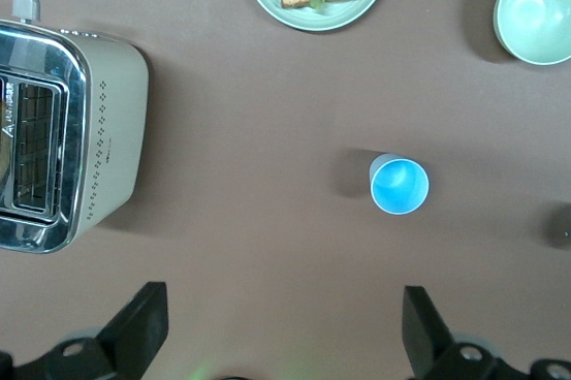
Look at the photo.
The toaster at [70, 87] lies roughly 0.37 metres from the fingertips.
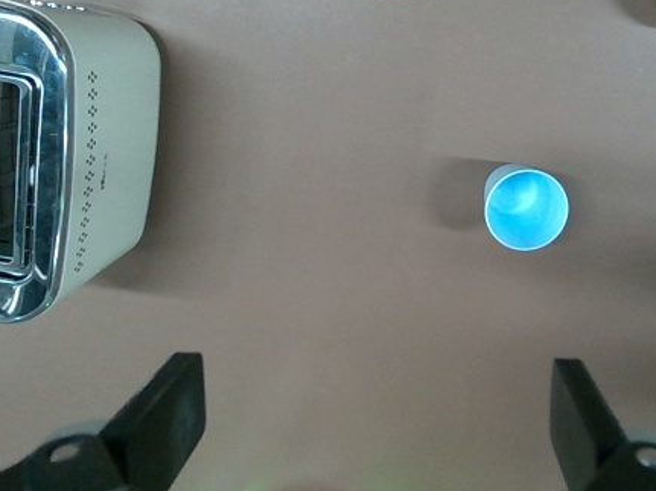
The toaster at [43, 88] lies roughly 0.39 metres from the fingertips.
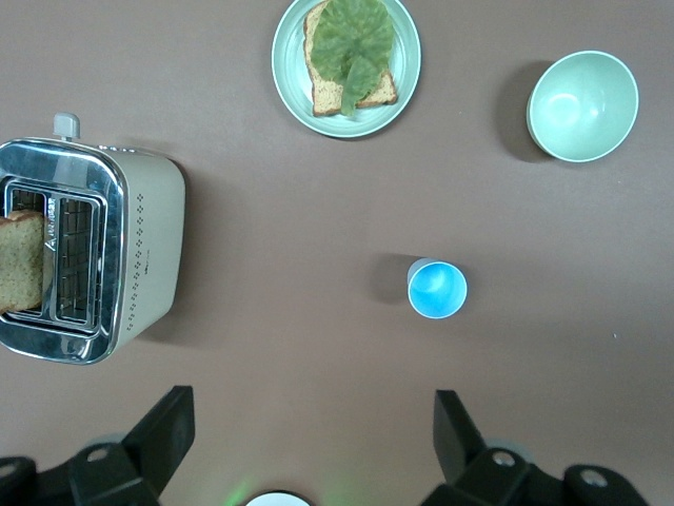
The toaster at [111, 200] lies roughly 0.38 metres from the fingertips.
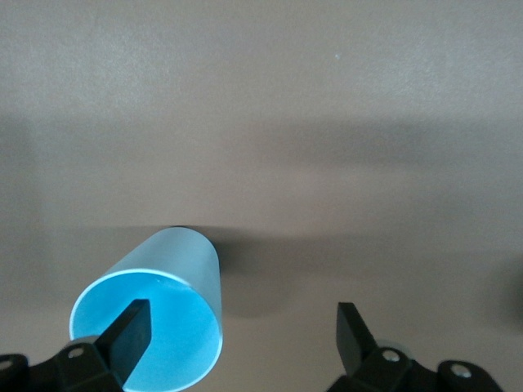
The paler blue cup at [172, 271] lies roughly 0.04 metres from the fingertips.
